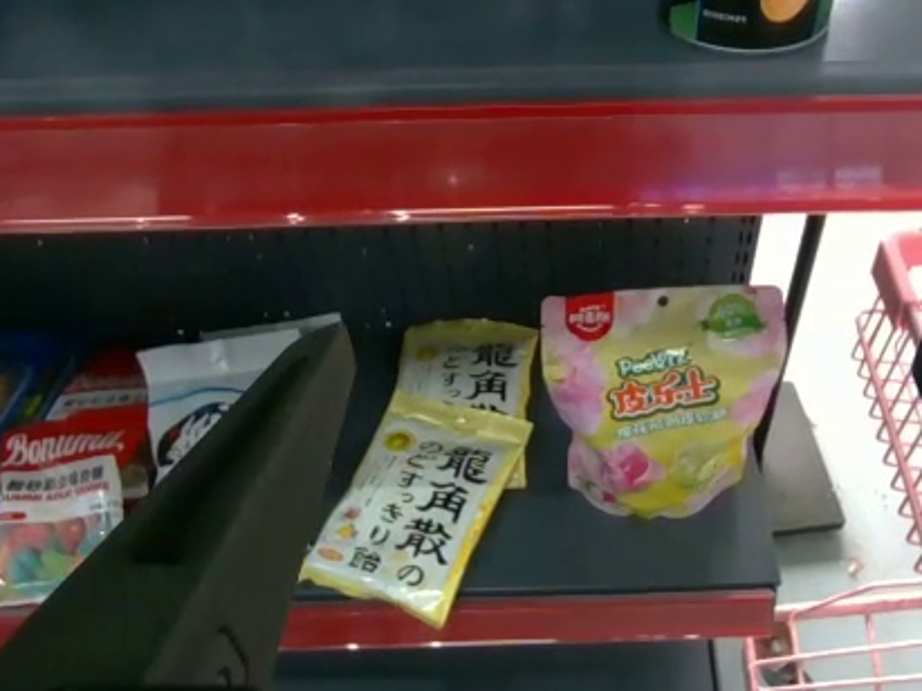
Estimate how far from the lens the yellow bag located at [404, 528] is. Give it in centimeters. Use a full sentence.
From the viewpoint of this photo, the yellow bag located at [404, 528] is 58.2 cm away.
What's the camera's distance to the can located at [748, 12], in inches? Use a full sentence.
The can located at [748, 12] sits 10.0 in from the camera.
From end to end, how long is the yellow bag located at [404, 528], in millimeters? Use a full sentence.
Measured end to end, the yellow bag located at [404, 528] is approximately 181 mm.
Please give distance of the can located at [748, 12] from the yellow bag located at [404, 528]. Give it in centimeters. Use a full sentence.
The distance of the can located at [748, 12] from the yellow bag located at [404, 528] is about 45.3 cm.
